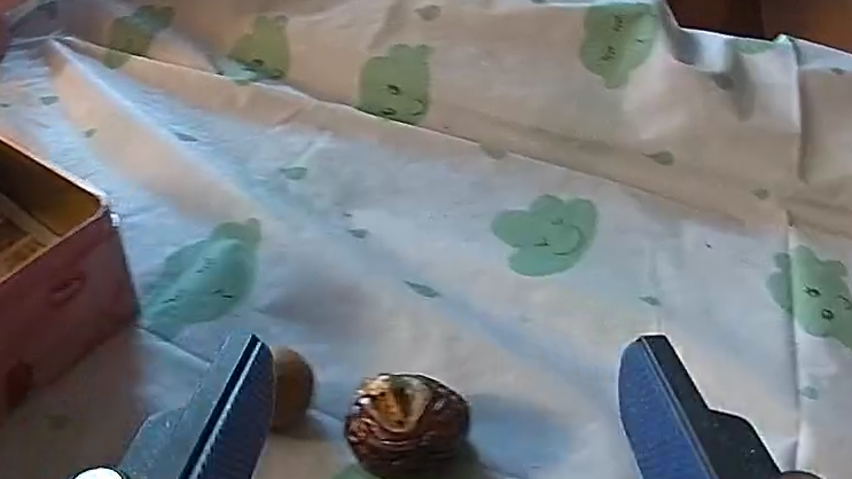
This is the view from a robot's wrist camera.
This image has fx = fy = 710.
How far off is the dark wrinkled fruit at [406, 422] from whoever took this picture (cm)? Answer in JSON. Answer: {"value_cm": 19.3}
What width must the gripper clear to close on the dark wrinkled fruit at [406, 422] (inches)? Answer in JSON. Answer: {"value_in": 1.4}
